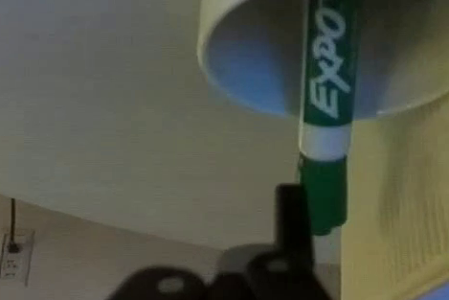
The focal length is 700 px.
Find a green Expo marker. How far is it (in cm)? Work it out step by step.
Position in the image: (330, 26)
Opposite edges: (301, 104), (352, 106)
Size in pixels = √((352 − 301)² + (106 − 104)²) = 51 px
Real size ≈ 1.5 cm
Depth = focal length × real size / size in pixels = 700 × 1.5 / 51 = 20.6 cm
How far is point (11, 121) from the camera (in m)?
0.482
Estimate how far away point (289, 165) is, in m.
0.574
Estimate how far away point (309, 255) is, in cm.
13.3
